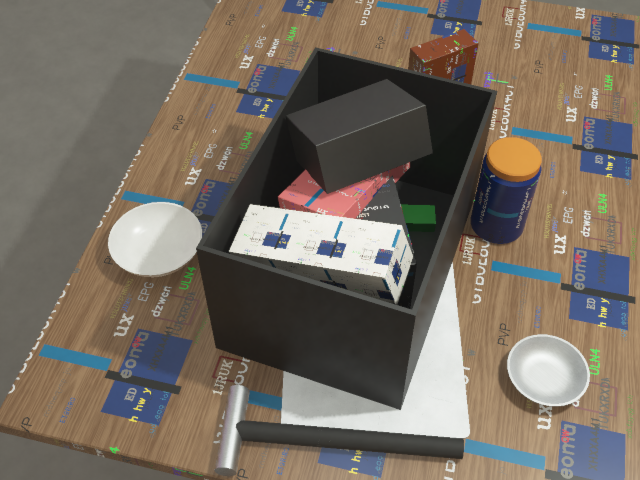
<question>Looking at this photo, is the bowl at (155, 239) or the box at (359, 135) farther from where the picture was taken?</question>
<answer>bowl</answer>
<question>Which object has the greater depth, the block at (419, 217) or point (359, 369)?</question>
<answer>block at (419, 217)</answer>
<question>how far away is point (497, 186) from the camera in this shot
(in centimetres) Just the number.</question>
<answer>113.0</answer>
